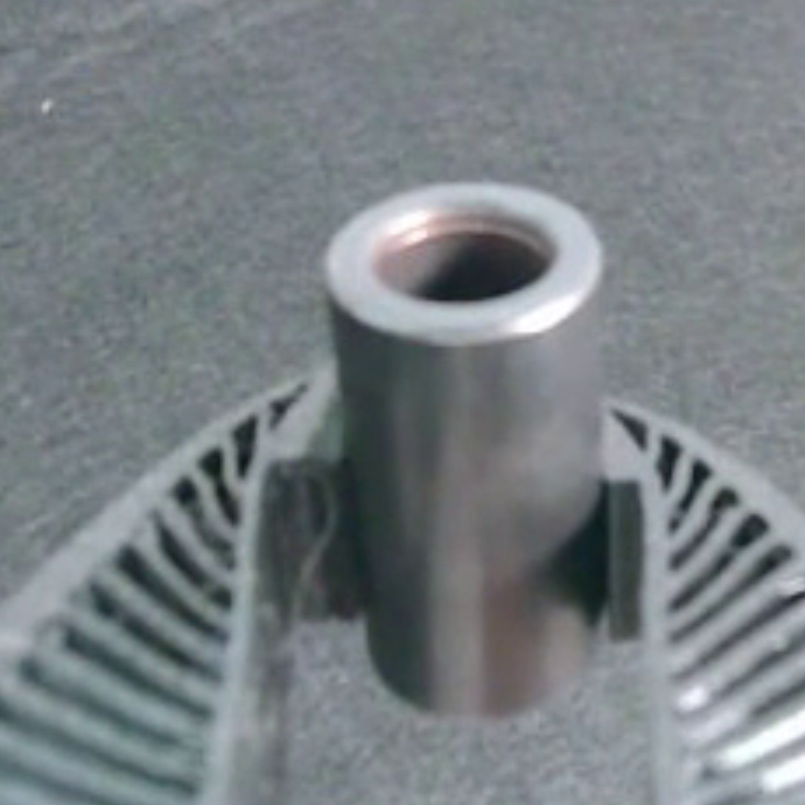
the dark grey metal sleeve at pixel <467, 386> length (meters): 0.04
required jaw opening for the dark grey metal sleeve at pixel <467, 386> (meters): 0.02
